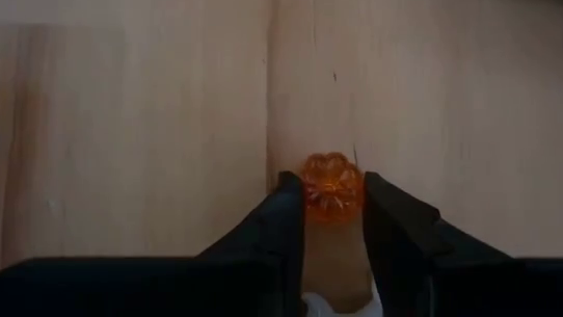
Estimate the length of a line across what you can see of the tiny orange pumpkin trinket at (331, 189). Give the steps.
Physical size ≈ 2.3 cm
Opposite edges: (331, 153), (331, 221)
Apparent size = 221 - 153 = 68 px
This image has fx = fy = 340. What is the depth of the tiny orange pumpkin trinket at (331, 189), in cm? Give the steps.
Depth = focal length × physical size / apparent size = 340 × 2.3 / 68 = 11.5 cm
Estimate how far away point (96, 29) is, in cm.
11.2
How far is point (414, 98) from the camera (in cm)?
12.6
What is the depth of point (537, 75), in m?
0.136
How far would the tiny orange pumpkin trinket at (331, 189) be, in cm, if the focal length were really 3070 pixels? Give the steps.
Depth = focal length × physical size / apparent size = 3070 × 2.3 / 68 = 103.8 cm
